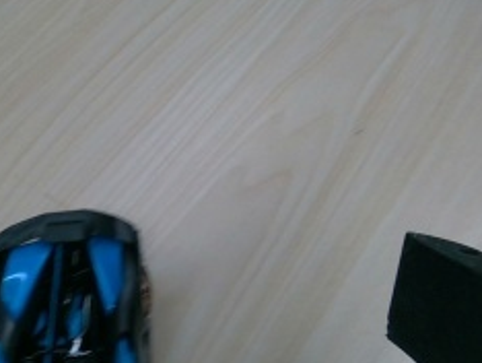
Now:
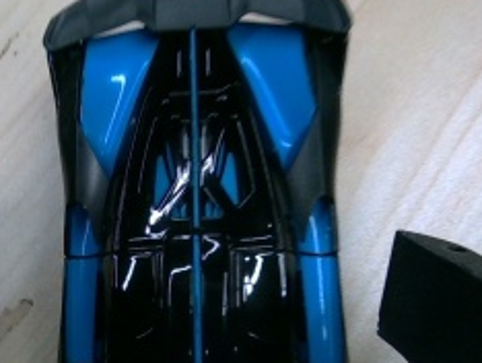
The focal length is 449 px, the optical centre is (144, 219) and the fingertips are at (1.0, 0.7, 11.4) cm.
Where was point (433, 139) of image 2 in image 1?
[226, 294]
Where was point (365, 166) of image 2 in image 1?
[184, 314]
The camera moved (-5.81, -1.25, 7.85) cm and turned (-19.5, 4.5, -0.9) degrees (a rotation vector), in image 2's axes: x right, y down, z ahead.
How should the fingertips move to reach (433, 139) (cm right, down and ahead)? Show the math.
Same point in image 1: (226, 294)
Lens distortion: small
Without the rotation = (226, 294) rotated by (19.5, -4.5, 0.9) degrees = (190, 141)
Parallax in x = 190 - 433 = -243 px
Pixels from centre = 190 - 144 = 46 px
Depth = (focal length · move right - pixels from centre · move ahead) / parallax = (449 · (-5.81) - 46 · 7.85) / (-243) = (-2608.69 - 361.1) / (-243) = -2969.79 / (-243) = 12.2 cm
Right of the camera = (x - centre x) · depth / focal length = (433 - 144) · 12.2 / 449 = 7.9 cm
Down from the camera = (y - centre y) · depth / focal length = (139 - 219) · 12.2 / 449 = -2.2 cm
From the fingertips = (right, down, depth) - fingertips = (7.9, -2.2, 12.2) - (1.0, 0.7, 11.4) = (6.9, -2.9, 0.8) cm
Would the fingertips close on that exact spot? no
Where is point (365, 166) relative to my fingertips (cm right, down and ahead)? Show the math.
Same point in image 1: (184, 314)
Lens distortion: small
Without the rotation = (184, 314) rotated by (19.5, -4.5, 0.9) degrees = (148, 160)
Parallax in x = 148 - 365 = -217 px
Pixels from centre = 148 - 144 = 4 px
Depth = (focal length · move right - pixels from centre · move ahead) / parallax = (449 · (-5.81) - 4 · 7.85) / (-217) = (-2608.69 - 31.4) / (-217) = -2640.09 / (-217) = 12.2 cm
Right of the camera = (x - centre x) · depth / focal length = (365 - 144) · 12.2 / 449 = 6.0 cm
Down from the camera = (y - centre y) · depth / focal length = (166 - 219) · 12.2 / 449 = -1.4 cm
From the fingertips = (right, down, depth) - fingertips = (6.0, -1.4, 12.2) - (1.0, 0.7, 11.4) = (5.0, -2.1, 0.8) cm
Would the fingertips close on that exact spot? no
